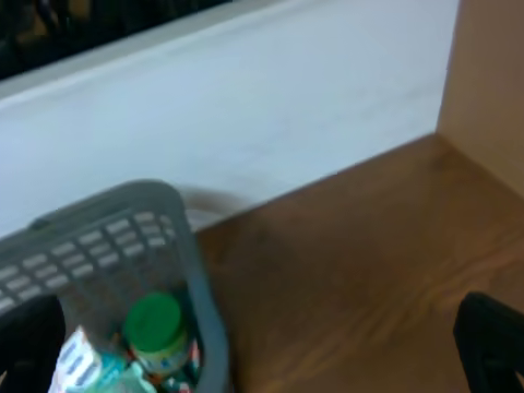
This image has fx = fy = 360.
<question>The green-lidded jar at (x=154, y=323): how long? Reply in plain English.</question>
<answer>Probably 10 centimetres.</answer>
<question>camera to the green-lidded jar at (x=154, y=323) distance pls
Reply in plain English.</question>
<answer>The depth is 41 centimetres.</answer>
